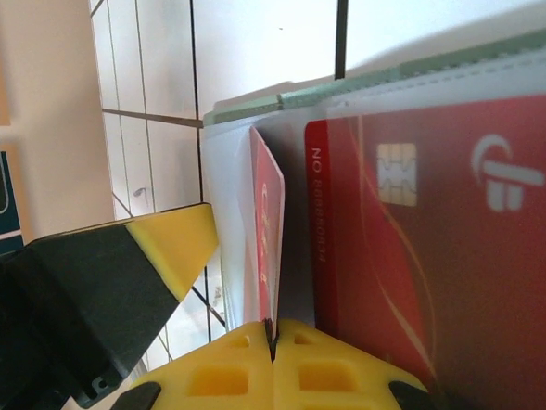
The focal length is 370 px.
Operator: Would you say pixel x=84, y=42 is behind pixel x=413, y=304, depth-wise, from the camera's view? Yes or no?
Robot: Yes
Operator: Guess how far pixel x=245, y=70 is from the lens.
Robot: That's 5.2 inches.
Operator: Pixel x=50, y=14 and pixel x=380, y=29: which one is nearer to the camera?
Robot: Closer: pixel x=380, y=29
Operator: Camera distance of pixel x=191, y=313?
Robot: I'd estimate 9.3 inches.
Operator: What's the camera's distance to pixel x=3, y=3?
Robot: Around 16.2 inches.
